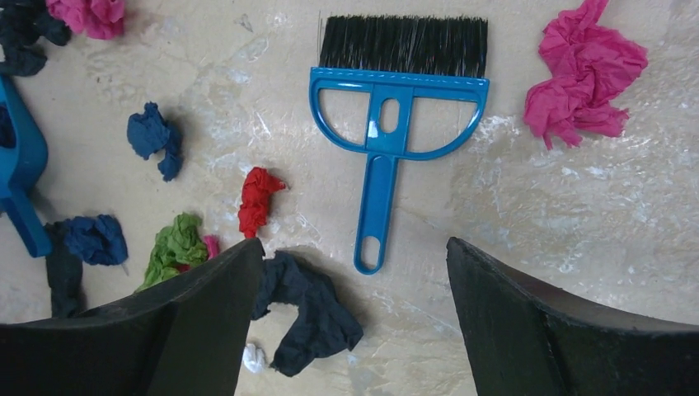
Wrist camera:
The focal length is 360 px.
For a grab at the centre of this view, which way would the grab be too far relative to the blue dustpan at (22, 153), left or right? right
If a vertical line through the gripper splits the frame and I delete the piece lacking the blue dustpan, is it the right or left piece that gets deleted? right
